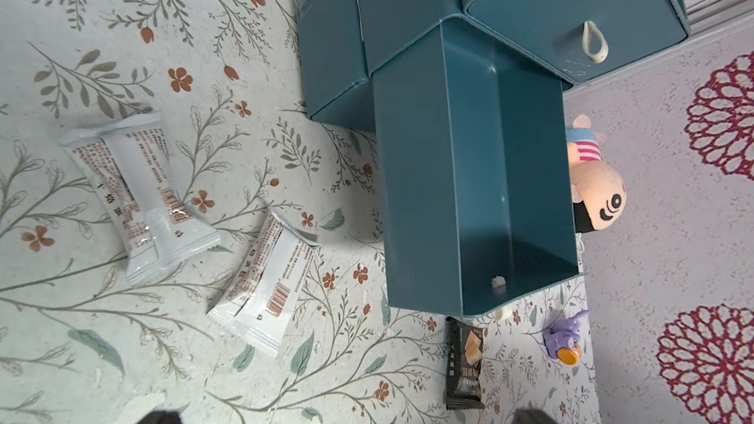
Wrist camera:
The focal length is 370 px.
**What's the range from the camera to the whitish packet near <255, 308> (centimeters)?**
23.8 cm

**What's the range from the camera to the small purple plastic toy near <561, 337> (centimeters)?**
51.3 cm

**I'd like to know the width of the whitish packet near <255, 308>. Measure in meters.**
0.043 m

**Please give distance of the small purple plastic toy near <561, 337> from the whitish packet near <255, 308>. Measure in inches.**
18.1 in

